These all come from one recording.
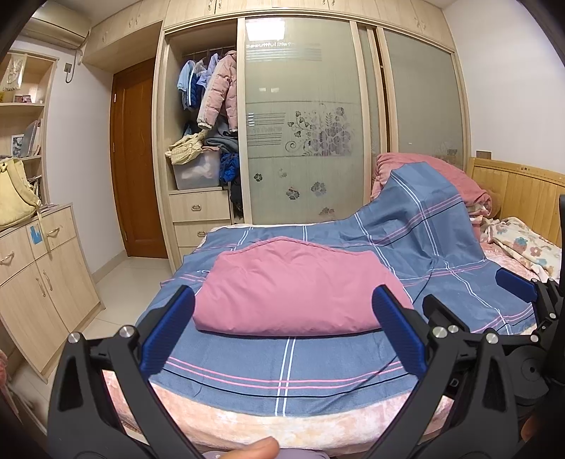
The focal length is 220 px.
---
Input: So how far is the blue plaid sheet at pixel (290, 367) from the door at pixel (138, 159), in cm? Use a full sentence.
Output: The actual distance between the blue plaid sheet at pixel (290, 367) and the door at pixel (138, 159) is close to 211 centimetres.
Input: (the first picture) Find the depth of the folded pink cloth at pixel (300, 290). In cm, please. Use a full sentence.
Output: The camera is separated from the folded pink cloth at pixel (300, 290) by 50 centimetres.
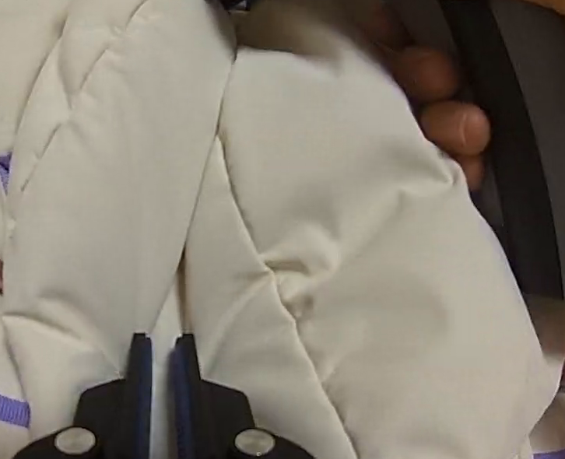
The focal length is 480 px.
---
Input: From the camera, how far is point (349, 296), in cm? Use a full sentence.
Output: From where the picture was taken, point (349, 296) is about 11 centimetres away.
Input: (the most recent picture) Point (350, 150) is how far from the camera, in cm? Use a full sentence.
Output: Looking through the camera, point (350, 150) is about 12 centimetres away.
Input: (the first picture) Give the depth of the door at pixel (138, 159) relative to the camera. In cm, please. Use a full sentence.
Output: Relative to the camera, the door at pixel (138, 159) sits at a depth of 167 centimetres.
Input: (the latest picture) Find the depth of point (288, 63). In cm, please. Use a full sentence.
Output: Point (288, 63) sits 13 centimetres from the camera.
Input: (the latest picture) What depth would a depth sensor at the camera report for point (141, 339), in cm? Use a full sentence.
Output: The image puts point (141, 339) at a depth of 10 centimetres.
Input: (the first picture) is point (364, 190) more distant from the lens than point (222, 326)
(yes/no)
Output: Yes
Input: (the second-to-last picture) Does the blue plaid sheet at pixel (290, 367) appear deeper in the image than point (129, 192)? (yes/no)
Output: No
